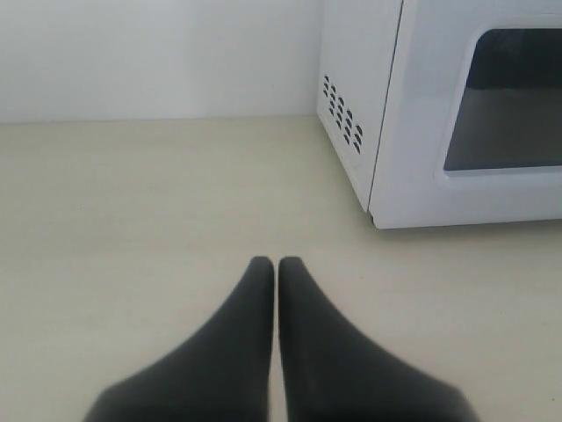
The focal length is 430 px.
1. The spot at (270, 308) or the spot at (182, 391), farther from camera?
spot at (270, 308)
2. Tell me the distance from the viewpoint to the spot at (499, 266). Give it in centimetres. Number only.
40.0
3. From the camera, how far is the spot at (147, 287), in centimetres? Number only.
37.3
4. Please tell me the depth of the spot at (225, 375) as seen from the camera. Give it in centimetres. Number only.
6.0
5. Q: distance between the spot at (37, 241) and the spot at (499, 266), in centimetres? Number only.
43.7
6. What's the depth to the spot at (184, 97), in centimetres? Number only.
64.8
